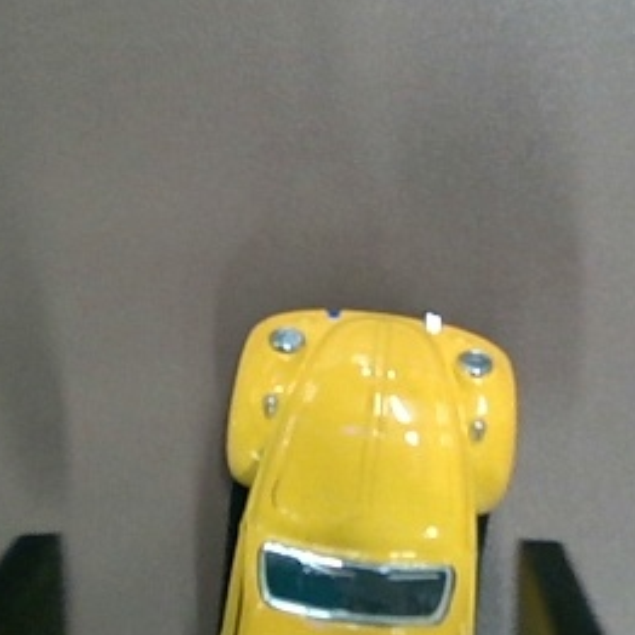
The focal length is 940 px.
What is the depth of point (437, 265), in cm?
16.9
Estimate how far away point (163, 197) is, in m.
0.168
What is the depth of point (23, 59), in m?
0.166
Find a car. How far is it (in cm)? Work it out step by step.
Position in the image: (287, 582)
Edges: (230, 553), (476, 575)
Size in pixels = sqrt((476 - 230)**2 + (575 - 553)**2) = 247 px
Physical size ~ 3.7 cm
Depth = focal length * physical size / size in pixels = 940 * 3.7 / 247 = 14.1 cm
